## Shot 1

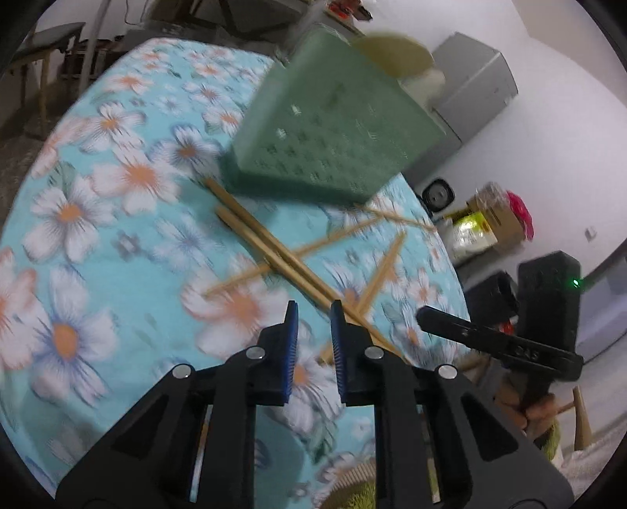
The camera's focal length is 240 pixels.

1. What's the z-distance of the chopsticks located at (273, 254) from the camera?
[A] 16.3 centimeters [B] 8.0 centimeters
A
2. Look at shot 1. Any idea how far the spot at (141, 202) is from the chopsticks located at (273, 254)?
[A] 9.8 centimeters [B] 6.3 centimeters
A
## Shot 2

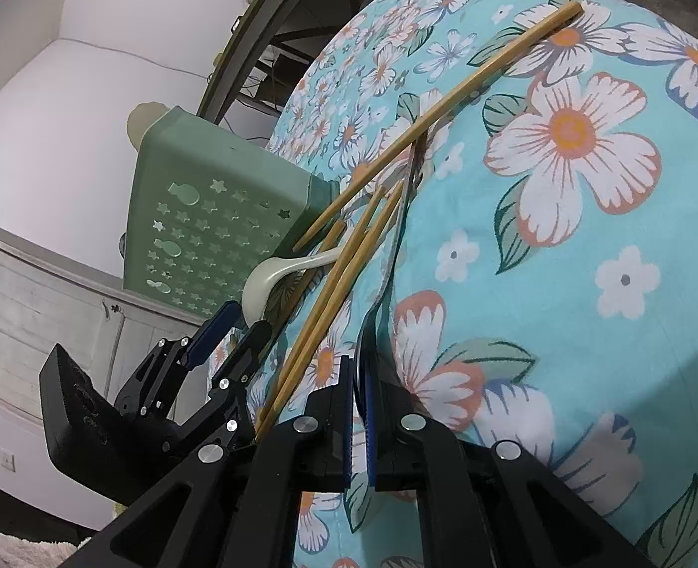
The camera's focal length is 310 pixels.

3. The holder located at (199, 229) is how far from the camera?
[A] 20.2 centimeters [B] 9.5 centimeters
A
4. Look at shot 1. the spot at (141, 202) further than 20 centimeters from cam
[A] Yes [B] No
B
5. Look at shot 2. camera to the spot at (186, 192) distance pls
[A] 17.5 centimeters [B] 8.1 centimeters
A
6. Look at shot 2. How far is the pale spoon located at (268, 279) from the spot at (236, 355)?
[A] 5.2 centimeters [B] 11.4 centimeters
A
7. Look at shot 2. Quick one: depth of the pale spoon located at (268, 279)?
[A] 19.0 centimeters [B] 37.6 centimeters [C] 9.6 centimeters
A
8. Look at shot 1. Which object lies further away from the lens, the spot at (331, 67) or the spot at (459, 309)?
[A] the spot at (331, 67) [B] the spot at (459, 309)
B
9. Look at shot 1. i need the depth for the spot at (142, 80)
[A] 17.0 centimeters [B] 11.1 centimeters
A
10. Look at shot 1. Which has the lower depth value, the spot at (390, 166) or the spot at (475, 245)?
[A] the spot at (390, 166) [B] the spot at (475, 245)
A
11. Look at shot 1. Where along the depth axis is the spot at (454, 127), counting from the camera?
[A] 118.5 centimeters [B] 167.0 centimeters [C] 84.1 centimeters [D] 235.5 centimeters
B
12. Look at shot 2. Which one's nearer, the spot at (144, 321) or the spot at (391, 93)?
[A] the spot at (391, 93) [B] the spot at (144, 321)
A
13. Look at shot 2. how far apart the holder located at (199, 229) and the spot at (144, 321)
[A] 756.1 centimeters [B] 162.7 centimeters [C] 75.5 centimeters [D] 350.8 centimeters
B
